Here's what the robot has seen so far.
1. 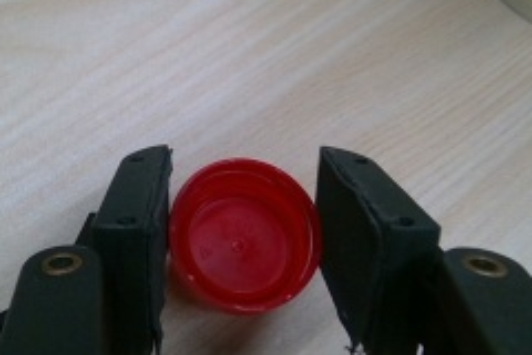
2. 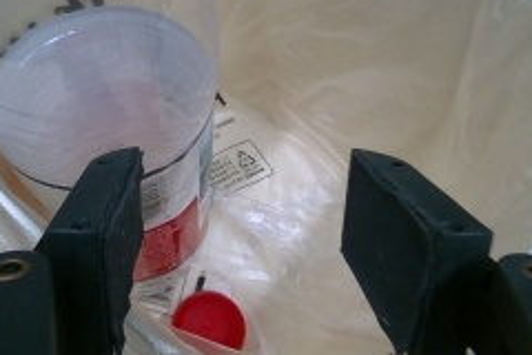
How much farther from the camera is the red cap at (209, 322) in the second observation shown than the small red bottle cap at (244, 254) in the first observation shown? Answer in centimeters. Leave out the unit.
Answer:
12.4
